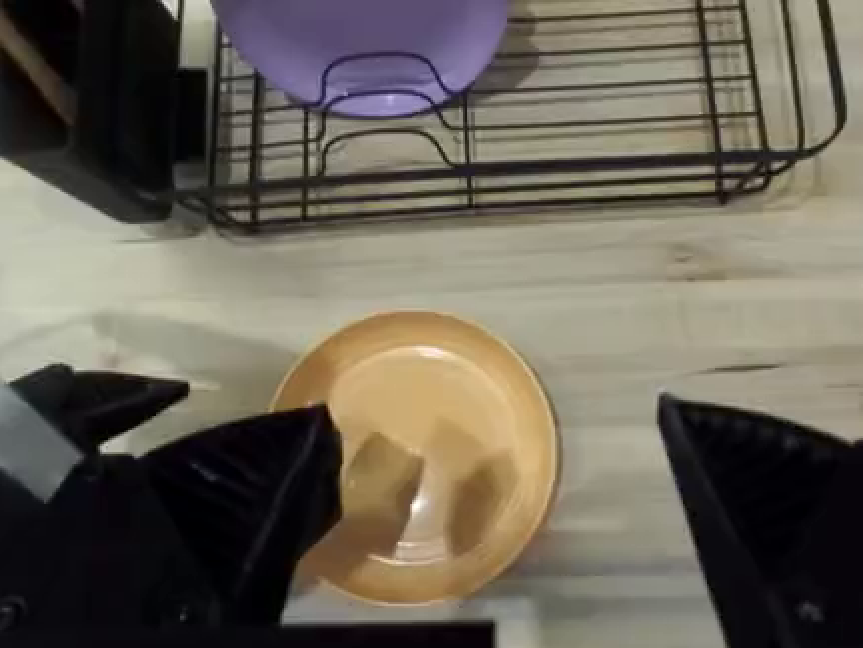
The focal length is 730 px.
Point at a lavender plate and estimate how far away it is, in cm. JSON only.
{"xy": [360, 41], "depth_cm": 46.4}
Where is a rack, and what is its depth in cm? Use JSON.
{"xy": [496, 121], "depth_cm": 50.4}
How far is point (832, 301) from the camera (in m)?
0.465
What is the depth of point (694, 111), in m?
0.498
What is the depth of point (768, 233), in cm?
47.7
